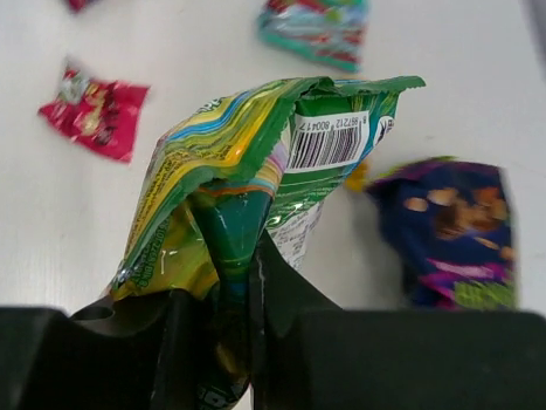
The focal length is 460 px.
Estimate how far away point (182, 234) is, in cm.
9.9
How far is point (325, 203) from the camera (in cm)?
47.7
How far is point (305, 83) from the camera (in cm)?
13.6
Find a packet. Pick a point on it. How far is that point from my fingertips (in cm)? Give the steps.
Where the fingertips would meet: at (229, 231), depth ≈ 14.9 cm
Packet: at (94, 111), depth ≈ 44.3 cm
Forward = object depth − fingertip depth = 44.3 − 14.9 = 29.4 cm
Right of the fingertips ≈ -14.4 cm
Down from the fingertips ≈ -8.3 cm
Distance = √(forward² + right² + down²) = √(29.4² + (-14.4)² + (-8.3)²) = 33.8 cm
